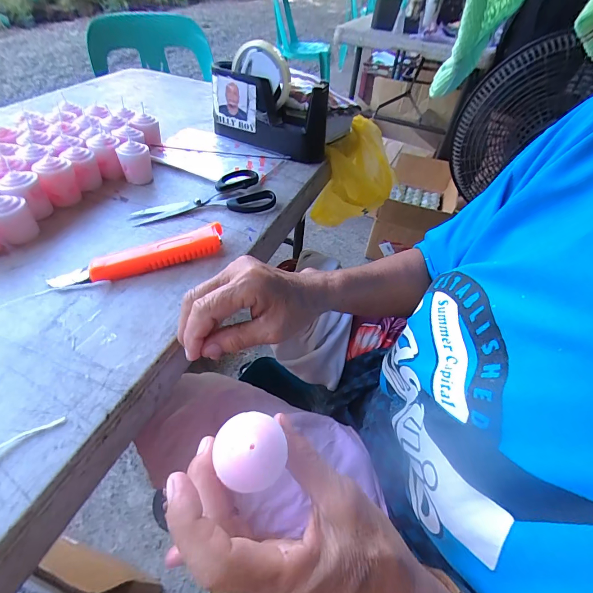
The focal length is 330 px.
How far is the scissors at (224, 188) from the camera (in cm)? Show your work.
Edges: (130, 215), (276, 197)
Physical size across the view ≈ 18.4 cm
Size in the image = √((276 - 130)² + (215 - 197)²) = 147 px
Depth = focal length · physical size / size in the image = 330 · 18.4 / 147 = 41.3 cm
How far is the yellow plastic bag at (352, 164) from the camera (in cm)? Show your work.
Edges: (361, 114), (332, 226)
Physical size across the view ≈ 22.7 cm
Size in the image = √((361 - 332)² + (226 - 114)²) = 116 px
Depth = focal length · physical size / size in the image = 330 · 22.7 / 116 = 64.6 cm
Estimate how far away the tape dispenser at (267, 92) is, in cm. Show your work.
Edges: (270, 43), (270, 151)
Physical size across the view ≈ 16.2 cm
Size in the image = 151 - 43 = 108 px
Depth = focal length · physical size / size in the image = 330 · 16.2 / 108 = 49.5 cm
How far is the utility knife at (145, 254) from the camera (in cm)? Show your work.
Edges: (49, 286), (223, 233)
Physical size across the view ≈ 18.0 cm
Size in the image = √((223 - 49)² + (286 - 233)²) = 182 px
Depth = focal length · physical size / size in the image = 330 · 18.0 / 182 = 32.6 cm
